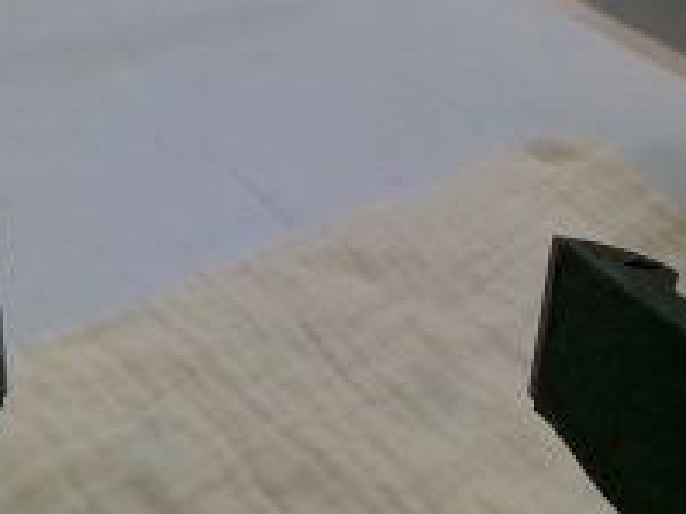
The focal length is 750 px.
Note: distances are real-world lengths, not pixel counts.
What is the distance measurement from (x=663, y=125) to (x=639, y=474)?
0.377 m

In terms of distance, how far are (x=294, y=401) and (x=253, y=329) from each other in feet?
0.085

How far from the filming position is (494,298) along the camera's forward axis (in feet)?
0.889

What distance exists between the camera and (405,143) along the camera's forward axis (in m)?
0.332

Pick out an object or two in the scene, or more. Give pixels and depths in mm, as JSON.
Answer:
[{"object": "cloth", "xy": [394, 488], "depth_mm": 200}]

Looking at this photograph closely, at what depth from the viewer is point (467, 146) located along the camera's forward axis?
34.6 centimetres

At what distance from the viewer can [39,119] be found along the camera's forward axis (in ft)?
0.862

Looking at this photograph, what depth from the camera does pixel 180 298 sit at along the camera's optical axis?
21.7cm

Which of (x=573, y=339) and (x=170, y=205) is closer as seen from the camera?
(x=573, y=339)

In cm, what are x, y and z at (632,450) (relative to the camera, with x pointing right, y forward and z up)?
(3.1, 8.8, -2.1)

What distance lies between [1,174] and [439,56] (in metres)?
0.251

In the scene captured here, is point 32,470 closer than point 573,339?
No

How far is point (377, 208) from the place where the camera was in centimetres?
28.1

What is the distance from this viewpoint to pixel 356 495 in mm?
193

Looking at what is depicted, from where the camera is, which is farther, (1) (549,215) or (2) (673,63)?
(2) (673,63)

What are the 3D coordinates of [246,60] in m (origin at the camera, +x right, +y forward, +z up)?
(-0.045, 0.344, 0.091)

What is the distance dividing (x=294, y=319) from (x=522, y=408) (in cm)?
7.2

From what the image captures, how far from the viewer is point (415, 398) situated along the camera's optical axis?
0.225 m
